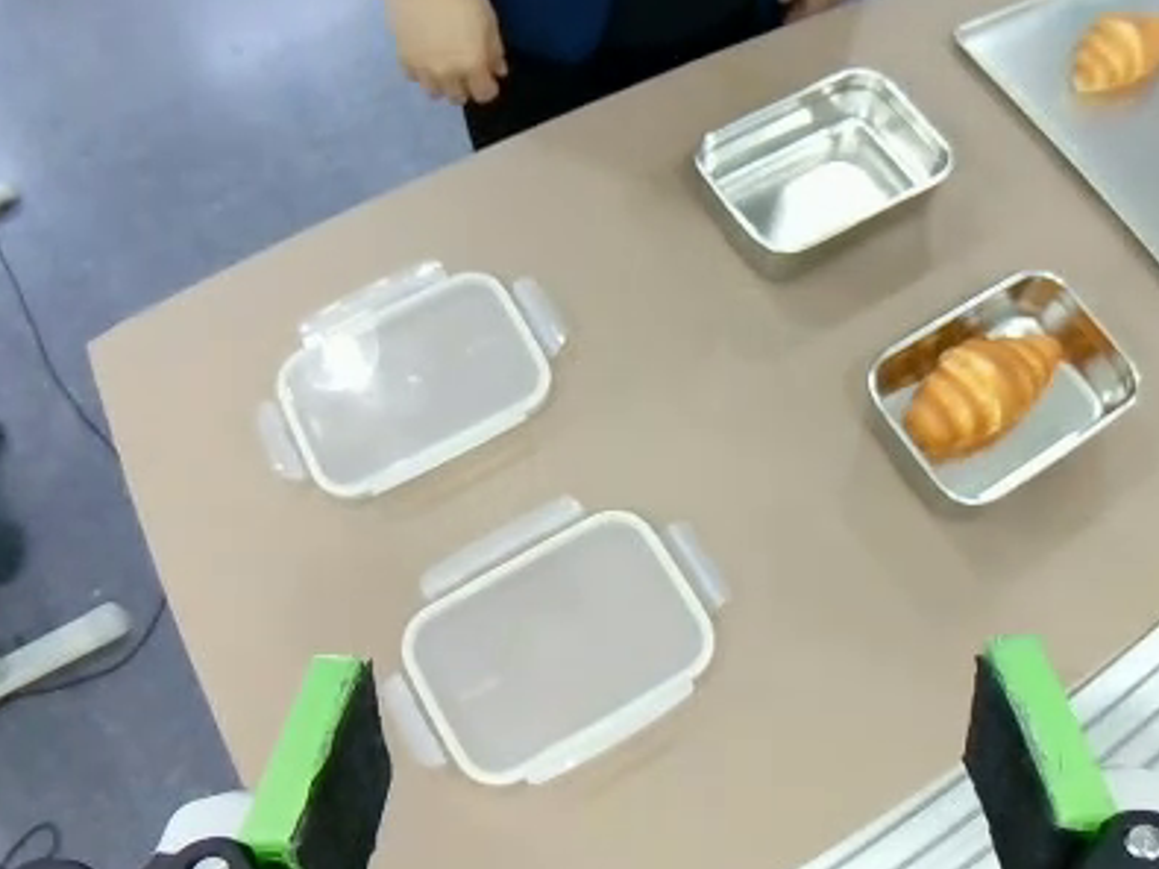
Q: The gripper is over the lid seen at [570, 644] and must go to the croissant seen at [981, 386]. Which way across the image should it move, right or left?
A: right
Q: Would it be false to say the croissant is to the left of the lid from the camera's view?
A: yes
Q: With the gripper at the image centre, which of its sides is less likely to bump the container seen at [1098, 386], right or left?
A: left
Q: Which of the lid or the croissant sits with a smaller gap to the image's upper border?
A: the croissant
